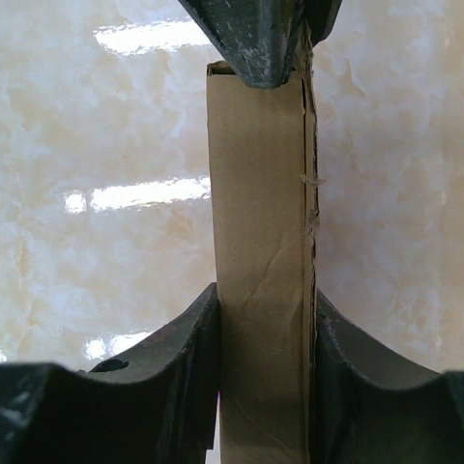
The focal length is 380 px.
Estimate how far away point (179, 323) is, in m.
0.097
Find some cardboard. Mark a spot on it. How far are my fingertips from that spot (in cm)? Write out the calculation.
Where the fingertips would meet: pixel (265, 286), depth ≈ 14.9 cm
Cardboard: pixel (265, 183), depth ≈ 11.5 cm
Forward = object depth − fingertip depth = 11.5 − 14.9 = -3.4 cm
Right of the fingertips ≈ 0.1 cm
Down from the fingertips ≈ -3.6 cm
Straight-line distance = √(forward² + right² + down²) = √((-3.4)² + 0.1² + (-3.6)²) = 5.0 cm
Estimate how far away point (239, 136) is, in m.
0.114
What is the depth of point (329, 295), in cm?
26.9
